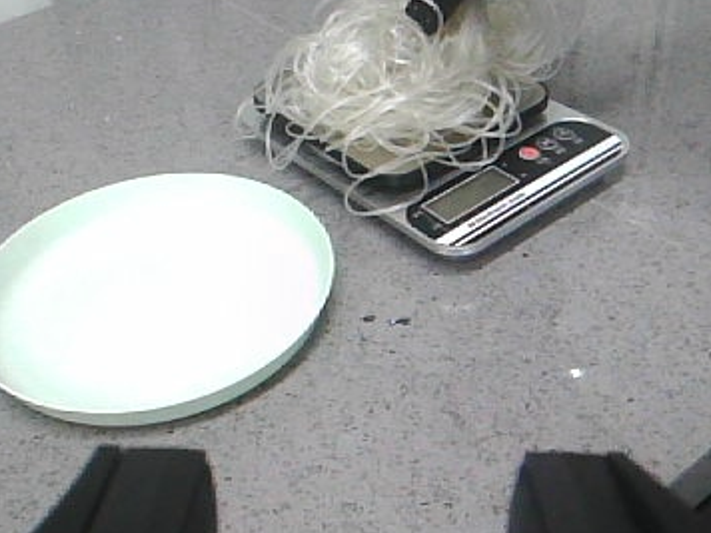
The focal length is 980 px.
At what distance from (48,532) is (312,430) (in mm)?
341

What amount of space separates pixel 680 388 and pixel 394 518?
14.4 cm

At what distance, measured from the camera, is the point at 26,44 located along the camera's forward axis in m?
0.762

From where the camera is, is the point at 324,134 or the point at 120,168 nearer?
the point at 324,134

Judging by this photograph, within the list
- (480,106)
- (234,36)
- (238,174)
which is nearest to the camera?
(480,106)

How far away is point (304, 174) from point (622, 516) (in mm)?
497

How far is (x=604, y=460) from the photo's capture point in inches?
4.30

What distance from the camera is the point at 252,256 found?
0.521 meters

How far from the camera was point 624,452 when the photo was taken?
0.409 m

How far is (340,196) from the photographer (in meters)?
0.566

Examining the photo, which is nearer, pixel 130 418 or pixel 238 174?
pixel 130 418

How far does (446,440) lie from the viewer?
1.386ft

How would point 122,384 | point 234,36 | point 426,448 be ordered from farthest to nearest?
point 234,36 > point 122,384 > point 426,448

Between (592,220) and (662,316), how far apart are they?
0.082m

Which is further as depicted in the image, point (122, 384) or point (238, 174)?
point (238, 174)

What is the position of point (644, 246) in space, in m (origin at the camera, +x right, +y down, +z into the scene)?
(0.151, -0.010, 0.514)

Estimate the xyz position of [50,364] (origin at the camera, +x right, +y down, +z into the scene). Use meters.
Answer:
(-0.145, 0.047, 0.467)

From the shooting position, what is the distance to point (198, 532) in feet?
0.339

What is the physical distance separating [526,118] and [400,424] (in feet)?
0.724

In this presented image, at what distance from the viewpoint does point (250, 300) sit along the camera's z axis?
1.619 ft

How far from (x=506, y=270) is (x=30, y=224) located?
0.257 meters

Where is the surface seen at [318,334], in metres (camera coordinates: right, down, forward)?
(-0.018, 0.033, 0.478)

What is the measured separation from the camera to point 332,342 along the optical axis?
474 mm
